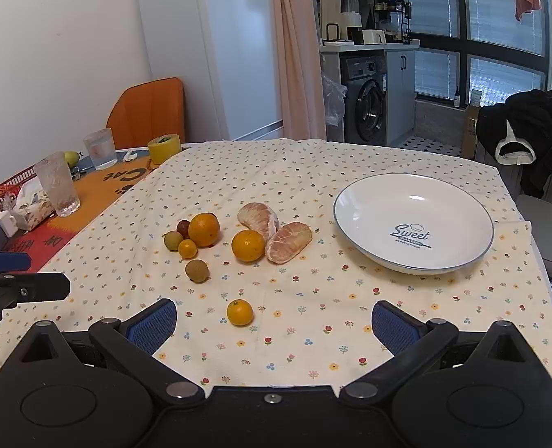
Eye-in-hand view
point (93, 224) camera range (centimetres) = 47.8
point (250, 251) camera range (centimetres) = 34.9
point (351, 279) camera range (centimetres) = 32.0
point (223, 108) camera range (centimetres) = 112.1
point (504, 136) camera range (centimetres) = 91.1
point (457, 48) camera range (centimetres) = 200.2
